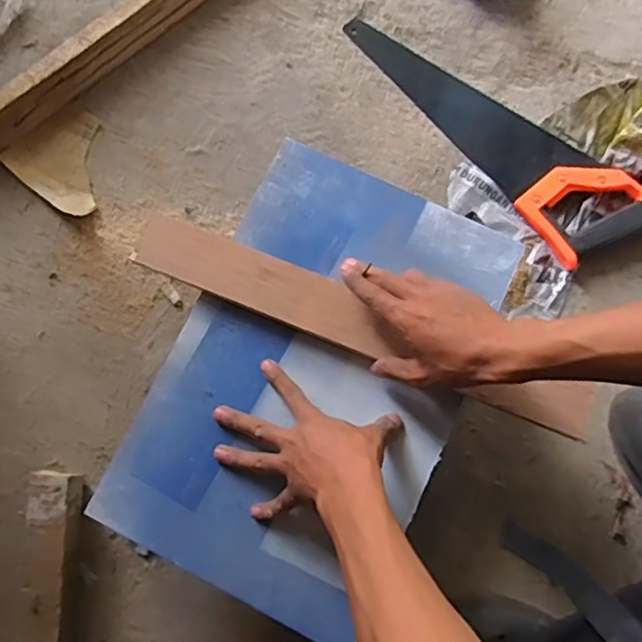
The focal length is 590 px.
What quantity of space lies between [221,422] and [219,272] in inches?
5.72

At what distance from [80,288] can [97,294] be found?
0.90 inches

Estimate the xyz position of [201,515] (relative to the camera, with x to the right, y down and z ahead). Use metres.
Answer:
(-0.113, 0.182, 0.549)

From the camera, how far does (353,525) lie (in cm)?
40.0

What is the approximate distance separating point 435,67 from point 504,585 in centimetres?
59.8

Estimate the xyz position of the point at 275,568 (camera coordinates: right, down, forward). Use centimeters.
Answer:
(-4.2, 22.6, 54.1)

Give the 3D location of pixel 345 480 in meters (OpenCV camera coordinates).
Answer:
(0.017, 0.116, 0.433)

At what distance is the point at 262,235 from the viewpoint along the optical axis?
598mm

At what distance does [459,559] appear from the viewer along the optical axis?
2.098 ft

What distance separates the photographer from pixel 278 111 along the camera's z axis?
0.73m

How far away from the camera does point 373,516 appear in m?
0.40

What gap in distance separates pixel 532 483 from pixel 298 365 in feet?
0.97

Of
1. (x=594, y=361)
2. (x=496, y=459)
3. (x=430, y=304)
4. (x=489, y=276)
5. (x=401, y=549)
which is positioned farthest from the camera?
(x=496, y=459)

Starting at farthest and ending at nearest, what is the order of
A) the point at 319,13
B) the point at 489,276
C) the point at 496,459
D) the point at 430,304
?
the point at 319,13, the point at 496,459, the point at 489,276, the point at 430,304

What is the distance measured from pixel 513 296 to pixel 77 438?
1.700 feet

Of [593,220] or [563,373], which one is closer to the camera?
[563,373]

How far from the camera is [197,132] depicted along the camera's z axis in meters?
0.71

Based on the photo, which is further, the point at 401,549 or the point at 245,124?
the point at 245,124

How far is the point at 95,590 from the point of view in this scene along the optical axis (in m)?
0.61

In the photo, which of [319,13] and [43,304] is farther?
[319,13]

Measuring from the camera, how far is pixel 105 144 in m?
0.71

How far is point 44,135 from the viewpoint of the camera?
0.71 m

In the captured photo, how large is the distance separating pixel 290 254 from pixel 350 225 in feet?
0.23
